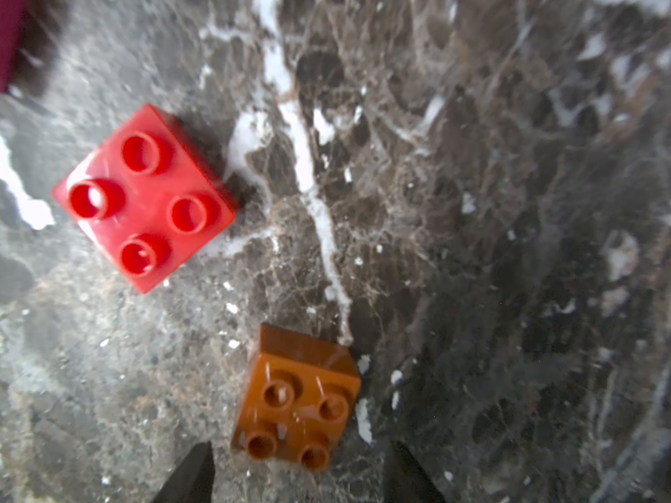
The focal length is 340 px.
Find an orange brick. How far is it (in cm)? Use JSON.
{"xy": [304, 381], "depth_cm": 9.8}
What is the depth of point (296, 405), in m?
0.099
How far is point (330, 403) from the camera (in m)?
0.100
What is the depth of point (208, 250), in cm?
10.7
